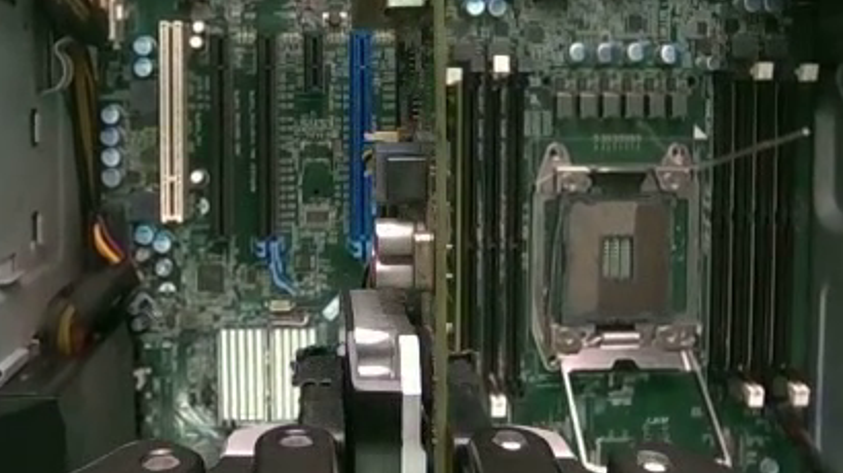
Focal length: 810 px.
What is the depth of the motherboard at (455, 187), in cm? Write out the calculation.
True size ~ 31.6 cm
Endpoints: (103, 187), (807, 187)
Size in pixels = 807 - 103 = 704 px
Depth = focal length * true size / size in pixels = 810 * 31.6 / 704 = 36.4 cm
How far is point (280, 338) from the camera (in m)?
0.360
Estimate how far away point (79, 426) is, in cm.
26.8
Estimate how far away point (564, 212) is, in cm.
36.2
